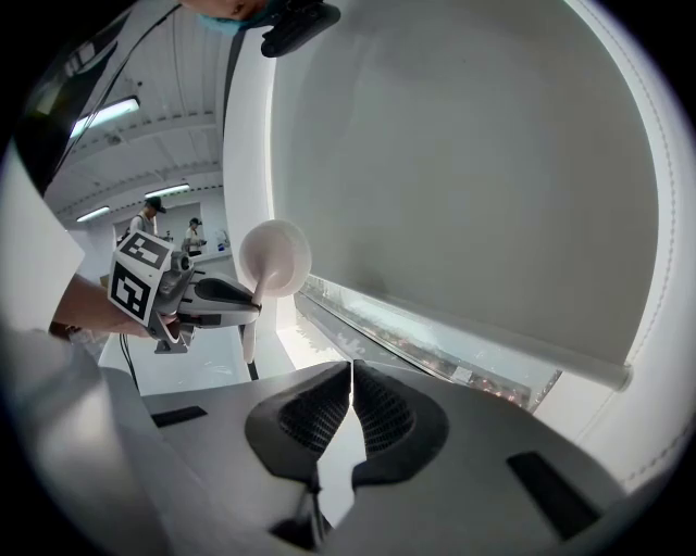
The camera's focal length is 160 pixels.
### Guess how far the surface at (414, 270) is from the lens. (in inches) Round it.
It's 6 in away.

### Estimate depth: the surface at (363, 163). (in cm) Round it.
18 cm from the camera.

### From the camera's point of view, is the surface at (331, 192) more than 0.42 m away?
no

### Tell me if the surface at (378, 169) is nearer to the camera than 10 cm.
no

